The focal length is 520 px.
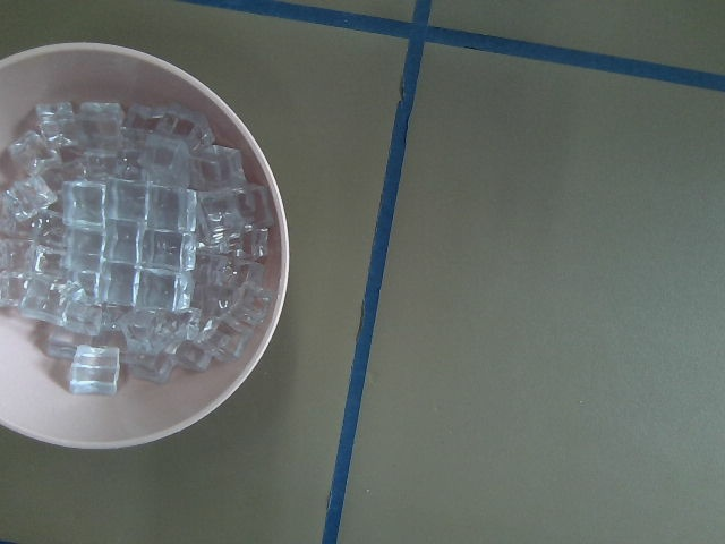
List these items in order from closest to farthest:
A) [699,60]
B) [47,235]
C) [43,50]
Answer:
[43,50]
[47,235]
[699,60]

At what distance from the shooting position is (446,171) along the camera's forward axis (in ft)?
1.13

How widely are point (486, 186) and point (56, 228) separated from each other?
0.27 metres

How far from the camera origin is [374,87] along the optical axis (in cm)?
34.2

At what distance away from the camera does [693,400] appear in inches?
13.91

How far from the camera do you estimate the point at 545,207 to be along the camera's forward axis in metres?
0.34

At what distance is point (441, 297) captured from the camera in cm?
35.2

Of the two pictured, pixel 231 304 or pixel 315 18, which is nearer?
pixel 231 304

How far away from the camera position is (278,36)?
0.34 meters

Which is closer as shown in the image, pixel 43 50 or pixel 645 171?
pixel 43 50

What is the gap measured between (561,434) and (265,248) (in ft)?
0.78

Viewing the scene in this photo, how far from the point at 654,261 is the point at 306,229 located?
0.23 metres

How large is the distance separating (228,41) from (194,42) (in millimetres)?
22

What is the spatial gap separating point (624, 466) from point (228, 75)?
375 mm

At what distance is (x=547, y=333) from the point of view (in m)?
0.35

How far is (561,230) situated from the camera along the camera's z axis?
13.63 inches

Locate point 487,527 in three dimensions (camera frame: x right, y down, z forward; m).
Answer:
(0.086, 0.179, 0.364)

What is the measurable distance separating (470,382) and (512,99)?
0.19 m

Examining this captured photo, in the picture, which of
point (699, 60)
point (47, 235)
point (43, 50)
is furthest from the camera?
point (699, 60)

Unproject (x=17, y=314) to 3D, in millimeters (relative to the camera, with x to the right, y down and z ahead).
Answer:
(-208, 26, 313)

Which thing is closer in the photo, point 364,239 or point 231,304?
point 231,304

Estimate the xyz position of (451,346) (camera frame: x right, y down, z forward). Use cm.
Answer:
(5.9, 5.1, 35.5)

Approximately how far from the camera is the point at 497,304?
352 millimetres
